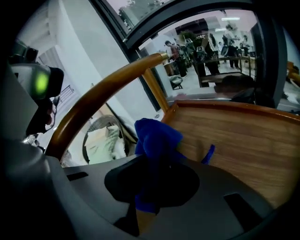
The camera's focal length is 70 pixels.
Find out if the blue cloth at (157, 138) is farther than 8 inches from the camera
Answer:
Nope
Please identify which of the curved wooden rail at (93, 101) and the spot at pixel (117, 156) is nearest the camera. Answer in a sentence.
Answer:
The curved wooden rail at (93, 101) is in front.
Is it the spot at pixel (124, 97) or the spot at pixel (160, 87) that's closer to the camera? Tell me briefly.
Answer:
Should be the spot at pixel (124, 97).
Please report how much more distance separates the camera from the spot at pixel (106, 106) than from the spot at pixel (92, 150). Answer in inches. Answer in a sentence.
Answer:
The spot at pixel (106, 106) is 8.5 inches farther back.
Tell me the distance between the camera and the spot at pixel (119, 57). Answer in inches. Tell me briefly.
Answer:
Depth: 15.1 inches.
